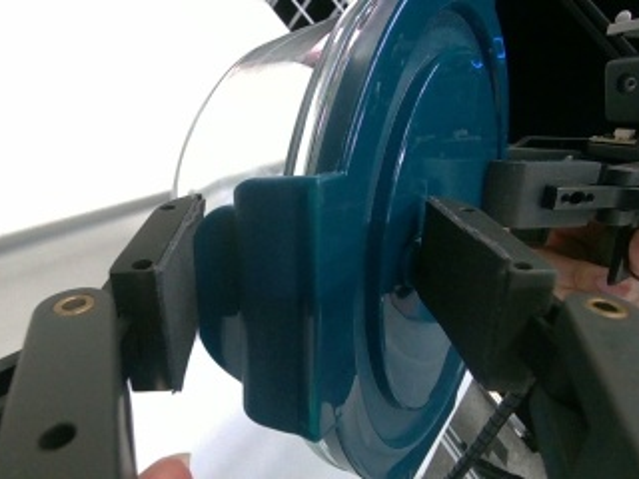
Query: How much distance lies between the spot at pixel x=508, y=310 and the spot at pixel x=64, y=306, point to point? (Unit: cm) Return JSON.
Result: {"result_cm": 7.7}
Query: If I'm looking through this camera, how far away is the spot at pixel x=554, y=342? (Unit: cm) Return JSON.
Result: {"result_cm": 7.3}
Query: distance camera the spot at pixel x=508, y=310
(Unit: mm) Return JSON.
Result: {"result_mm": 81}
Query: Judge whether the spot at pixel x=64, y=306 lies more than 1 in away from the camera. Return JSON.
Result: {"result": true}
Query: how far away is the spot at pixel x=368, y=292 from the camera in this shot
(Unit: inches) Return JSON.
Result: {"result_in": 4.1}
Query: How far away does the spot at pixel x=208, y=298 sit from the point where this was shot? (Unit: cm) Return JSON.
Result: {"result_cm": 9.9}
